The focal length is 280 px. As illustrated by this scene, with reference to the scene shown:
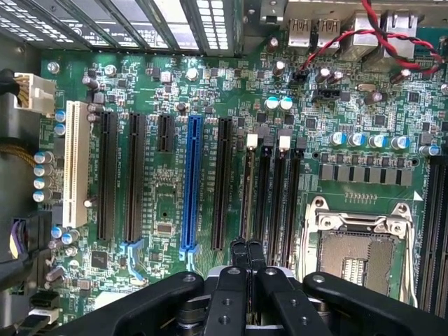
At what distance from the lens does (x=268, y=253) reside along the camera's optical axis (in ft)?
0.624

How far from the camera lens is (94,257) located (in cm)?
20.1

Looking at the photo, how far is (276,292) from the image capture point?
0.302 feet

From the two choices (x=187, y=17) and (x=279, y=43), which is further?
(x=279, y=43)

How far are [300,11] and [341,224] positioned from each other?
13.8 cm

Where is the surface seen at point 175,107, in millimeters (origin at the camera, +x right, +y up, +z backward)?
(-33, 44, -191)

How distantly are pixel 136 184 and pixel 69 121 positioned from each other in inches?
2.36

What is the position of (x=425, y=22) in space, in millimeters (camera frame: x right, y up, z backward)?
(120, 88, -162)

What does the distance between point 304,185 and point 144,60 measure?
141 mm

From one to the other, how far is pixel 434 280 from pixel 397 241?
37 millimetres

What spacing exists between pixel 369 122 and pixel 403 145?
0.084ft

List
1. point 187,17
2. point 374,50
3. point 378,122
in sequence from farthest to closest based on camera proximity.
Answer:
point 378,122
point 374,50
point 187,17

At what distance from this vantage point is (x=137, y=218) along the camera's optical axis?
0.195m

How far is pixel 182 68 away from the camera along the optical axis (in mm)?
190

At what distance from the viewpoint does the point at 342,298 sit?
0.091 metres

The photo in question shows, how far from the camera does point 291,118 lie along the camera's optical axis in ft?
0.615

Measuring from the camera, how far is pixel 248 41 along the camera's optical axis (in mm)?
189

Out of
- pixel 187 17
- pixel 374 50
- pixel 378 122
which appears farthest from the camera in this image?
pixel 378 122

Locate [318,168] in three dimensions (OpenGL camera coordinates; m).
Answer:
(0.065, 0.001, -0.189)

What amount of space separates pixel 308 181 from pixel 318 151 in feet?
0.070

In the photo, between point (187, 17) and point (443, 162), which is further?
point (443, 162)

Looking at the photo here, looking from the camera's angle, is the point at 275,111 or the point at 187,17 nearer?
the point at 187,17

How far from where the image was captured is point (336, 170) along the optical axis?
183 millimetres
